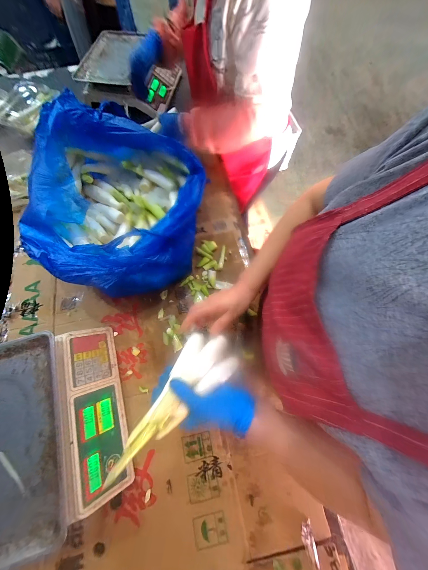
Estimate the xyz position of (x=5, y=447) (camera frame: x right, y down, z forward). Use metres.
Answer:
(-0.359, 0.280, 0.332)

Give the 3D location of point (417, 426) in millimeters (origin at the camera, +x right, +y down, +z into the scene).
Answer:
(151, 105, 143)

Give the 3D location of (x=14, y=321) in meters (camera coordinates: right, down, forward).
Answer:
(-0.515, 0.093, 0.497)

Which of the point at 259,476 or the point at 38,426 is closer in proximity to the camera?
the point at 38,426

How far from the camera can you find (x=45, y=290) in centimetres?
52.2

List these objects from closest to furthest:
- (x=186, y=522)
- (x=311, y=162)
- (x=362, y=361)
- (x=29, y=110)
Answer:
1. (x=362, y=361)
2. (x=186, y=522)
3. (x=29, y=110)
4. (x=311, y=162)

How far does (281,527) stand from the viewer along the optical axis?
37.6cm

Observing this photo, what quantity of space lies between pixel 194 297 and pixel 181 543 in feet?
1.59

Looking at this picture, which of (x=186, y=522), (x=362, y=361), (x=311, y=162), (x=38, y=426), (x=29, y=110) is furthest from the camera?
(x=311, y=162)

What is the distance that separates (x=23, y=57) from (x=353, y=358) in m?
1.95

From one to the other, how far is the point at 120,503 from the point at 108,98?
1.19 meters

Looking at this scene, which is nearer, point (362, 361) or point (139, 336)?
point (362, 361)

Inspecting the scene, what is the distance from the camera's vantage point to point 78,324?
0.49 metres

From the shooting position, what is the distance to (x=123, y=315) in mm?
508

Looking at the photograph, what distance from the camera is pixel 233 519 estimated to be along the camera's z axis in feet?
1.25

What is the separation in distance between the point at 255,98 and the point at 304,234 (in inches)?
16.50

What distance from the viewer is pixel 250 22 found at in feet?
1.24

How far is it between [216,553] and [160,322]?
456mm

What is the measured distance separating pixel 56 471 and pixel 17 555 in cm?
9.6

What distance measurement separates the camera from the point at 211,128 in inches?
22.32

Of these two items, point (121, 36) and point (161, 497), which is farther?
point (121, 36)

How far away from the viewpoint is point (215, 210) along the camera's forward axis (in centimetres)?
63.9

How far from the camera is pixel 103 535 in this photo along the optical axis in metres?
0.38
